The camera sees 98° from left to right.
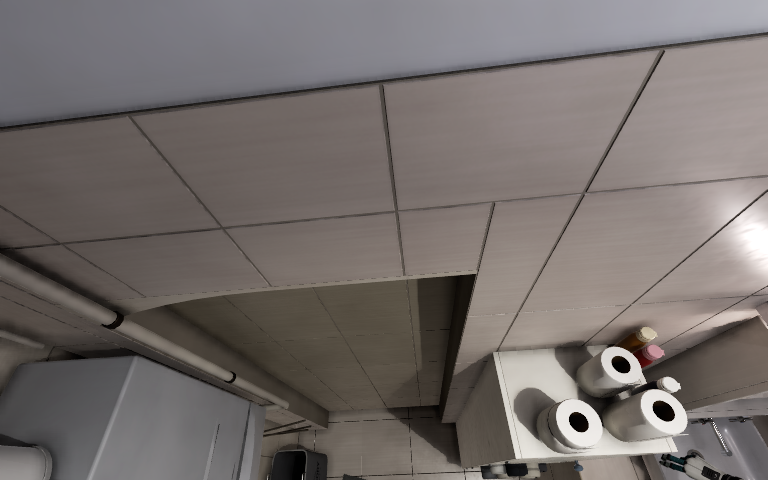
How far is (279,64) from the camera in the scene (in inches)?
12.04

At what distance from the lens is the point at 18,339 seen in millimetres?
757

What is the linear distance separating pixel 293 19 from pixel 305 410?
7.244ft

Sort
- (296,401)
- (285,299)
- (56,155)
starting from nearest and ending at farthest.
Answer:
(56,155) < (285,299) < (296,401)

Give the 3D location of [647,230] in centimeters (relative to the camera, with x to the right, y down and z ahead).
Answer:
(41.7, -1.5, 53.1)

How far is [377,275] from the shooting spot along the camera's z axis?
0.621 metres

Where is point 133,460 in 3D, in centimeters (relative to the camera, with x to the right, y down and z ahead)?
(-54.7, 48.1, 73.3)

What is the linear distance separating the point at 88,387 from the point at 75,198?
0.548 metres

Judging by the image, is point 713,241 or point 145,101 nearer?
point 145,101

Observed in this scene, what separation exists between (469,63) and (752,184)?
447 millimetres

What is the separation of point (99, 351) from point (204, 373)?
1.026ft

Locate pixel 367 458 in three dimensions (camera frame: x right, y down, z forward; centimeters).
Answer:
(-11.7, 154.6, 237.6)

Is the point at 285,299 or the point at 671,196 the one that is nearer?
the point at 671,196

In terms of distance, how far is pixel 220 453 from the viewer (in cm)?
104.4

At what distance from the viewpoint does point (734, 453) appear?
4.984ft

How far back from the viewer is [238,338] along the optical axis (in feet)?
3.971

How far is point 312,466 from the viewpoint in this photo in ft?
6.816

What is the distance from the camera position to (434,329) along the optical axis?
1203mm

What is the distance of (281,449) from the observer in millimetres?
2186

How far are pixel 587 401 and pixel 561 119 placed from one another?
89.0 centimetres

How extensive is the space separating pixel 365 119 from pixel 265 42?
0.366 feet

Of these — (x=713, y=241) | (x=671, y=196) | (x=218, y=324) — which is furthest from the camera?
(x=218, y=324)

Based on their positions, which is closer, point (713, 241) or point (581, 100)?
point (581, 100)
